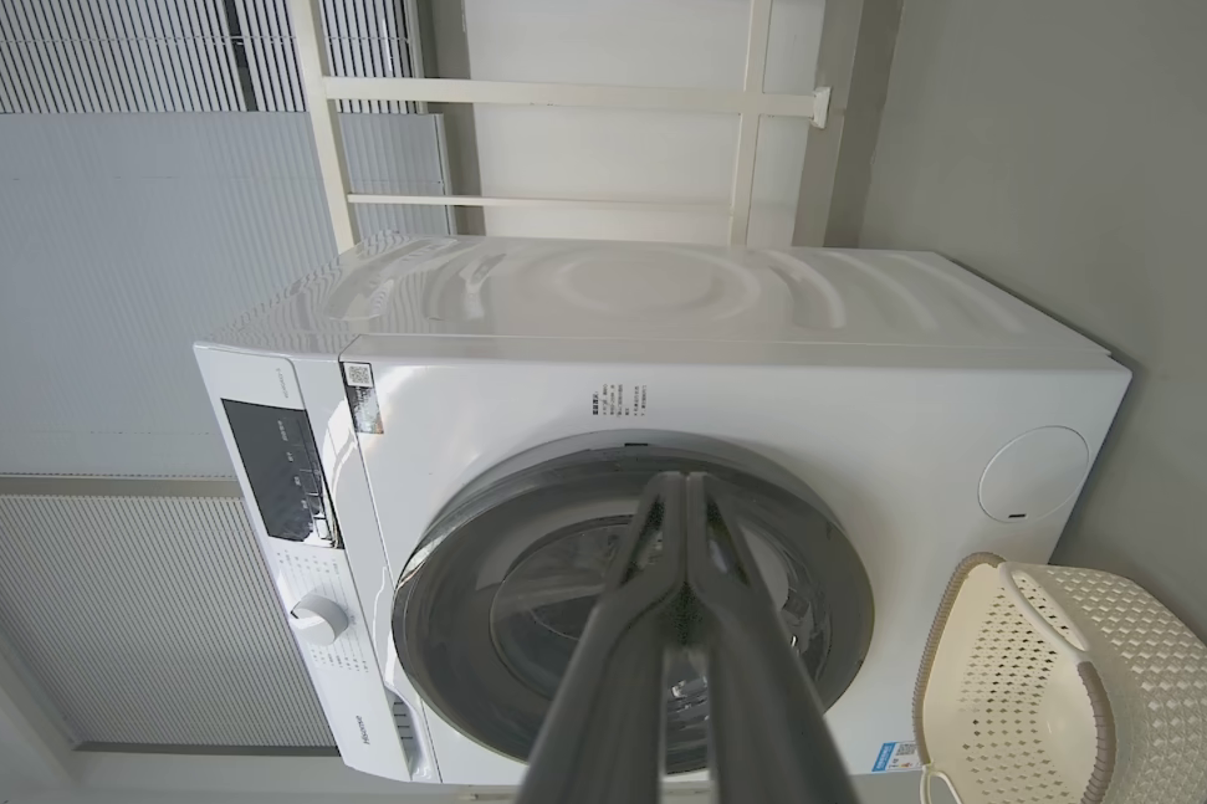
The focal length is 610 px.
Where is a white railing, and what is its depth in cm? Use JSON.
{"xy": [747, 102], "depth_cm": 103.3}
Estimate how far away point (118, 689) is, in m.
1.723
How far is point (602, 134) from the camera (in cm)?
108.1
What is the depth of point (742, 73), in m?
1.061
